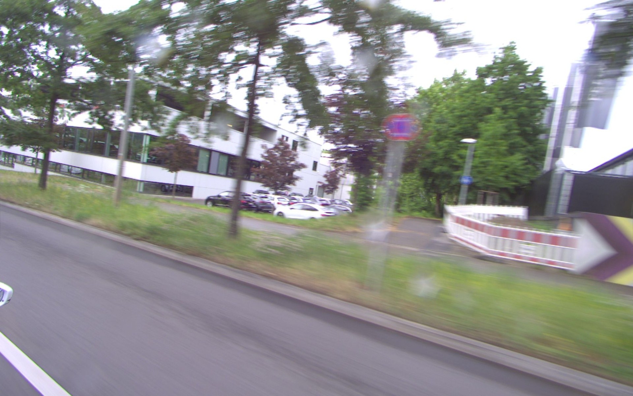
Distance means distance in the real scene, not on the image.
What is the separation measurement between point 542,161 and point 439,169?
6977mm

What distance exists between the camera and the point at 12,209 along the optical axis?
11.1 meters

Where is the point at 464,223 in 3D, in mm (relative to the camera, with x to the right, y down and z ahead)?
(5083, 555, 11327)

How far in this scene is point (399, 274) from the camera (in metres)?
6.29

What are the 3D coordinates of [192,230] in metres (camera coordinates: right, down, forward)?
(-3.30, 0.59, 8.59)

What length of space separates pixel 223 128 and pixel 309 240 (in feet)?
17.3

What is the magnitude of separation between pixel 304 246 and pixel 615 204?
43.1 feet

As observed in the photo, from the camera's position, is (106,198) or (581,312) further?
(106,198)

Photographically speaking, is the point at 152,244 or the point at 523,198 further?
the point at 523,198

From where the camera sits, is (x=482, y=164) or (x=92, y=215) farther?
(x=482, y=164)

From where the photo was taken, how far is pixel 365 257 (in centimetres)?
654

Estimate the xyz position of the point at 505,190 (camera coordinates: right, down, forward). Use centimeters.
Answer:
(1241, -103, 2158)

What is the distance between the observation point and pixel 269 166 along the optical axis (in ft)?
85.9

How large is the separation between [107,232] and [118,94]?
7.26 meters

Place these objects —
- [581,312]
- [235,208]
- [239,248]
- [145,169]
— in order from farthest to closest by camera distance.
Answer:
[145,169]
[235,208]
[239,248]
[581,312]

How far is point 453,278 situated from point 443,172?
16.5m

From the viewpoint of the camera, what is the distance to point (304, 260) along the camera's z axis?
21.3 ft

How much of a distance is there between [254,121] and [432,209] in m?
31.3

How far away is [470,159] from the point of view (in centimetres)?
2036

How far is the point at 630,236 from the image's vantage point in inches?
329

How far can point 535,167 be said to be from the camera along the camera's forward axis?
21.7 metres

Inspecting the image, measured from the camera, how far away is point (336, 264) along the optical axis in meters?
6.24

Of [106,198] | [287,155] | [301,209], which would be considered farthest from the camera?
[287,155]
